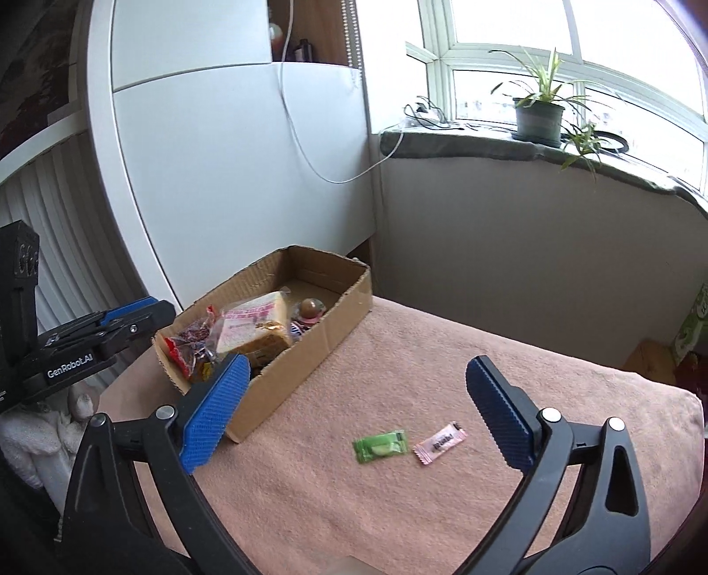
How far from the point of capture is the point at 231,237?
1.498 ft

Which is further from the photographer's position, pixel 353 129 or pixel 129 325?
pixel 353 129

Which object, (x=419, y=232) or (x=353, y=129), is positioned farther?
(x=419, y=232)

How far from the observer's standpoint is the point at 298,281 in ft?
1.443

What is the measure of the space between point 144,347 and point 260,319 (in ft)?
1.316

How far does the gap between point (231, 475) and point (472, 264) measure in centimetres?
73.9

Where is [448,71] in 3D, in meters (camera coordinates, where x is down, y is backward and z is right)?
(-1.053, -1.024, 0.467)

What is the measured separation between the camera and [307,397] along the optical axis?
266mm

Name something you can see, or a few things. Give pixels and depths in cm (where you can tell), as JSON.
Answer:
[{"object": "white cabinet", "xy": [230, 177], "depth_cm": 41.9}, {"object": "potted plant", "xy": [540, 111], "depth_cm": 45.1}, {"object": "pink candy", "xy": [440, 443], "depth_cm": 20.5}, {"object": "white cable", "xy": [313, 169]}, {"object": "box", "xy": [310, 350], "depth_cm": 27.3}, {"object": "green candy", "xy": [381, 446], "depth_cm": 21.1}]

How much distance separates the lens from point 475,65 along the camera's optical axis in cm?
93.2

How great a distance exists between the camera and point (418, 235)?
0.792 meters

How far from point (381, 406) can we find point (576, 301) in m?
0.672

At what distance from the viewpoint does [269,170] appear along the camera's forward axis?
48.5 centimetres

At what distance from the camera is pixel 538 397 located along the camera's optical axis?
0.223 meters

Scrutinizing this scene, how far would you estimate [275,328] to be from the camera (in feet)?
0.831

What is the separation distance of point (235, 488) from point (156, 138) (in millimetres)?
453

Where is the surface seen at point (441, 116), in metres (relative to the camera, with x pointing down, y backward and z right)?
(-0.652, -0.914, 0.344)

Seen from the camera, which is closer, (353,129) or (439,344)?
(439,344)
